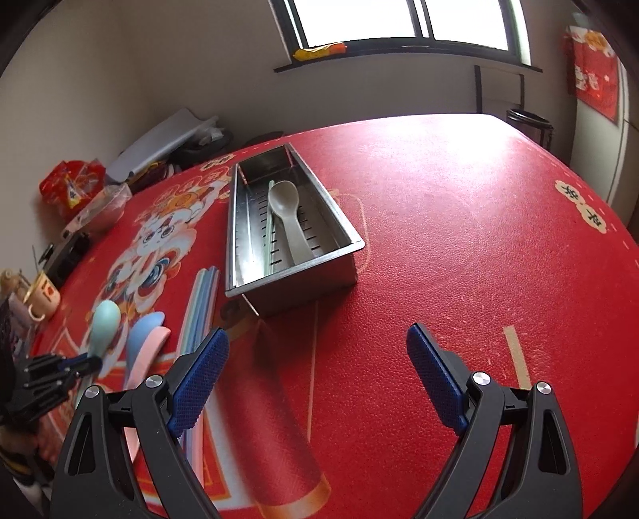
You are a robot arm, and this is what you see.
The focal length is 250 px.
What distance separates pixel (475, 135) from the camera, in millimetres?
Approx. 339 mm

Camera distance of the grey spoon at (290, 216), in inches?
Approx. 9 in

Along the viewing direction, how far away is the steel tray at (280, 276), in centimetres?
Approx. 16 cm

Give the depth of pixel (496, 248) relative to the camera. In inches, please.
Approx. 7 in

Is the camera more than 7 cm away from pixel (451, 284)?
Yes

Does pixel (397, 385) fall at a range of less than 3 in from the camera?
No

